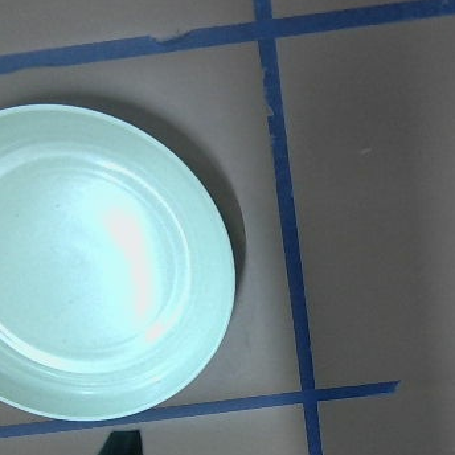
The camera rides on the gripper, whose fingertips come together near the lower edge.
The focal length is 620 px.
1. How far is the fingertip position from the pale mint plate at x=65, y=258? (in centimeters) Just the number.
27.3
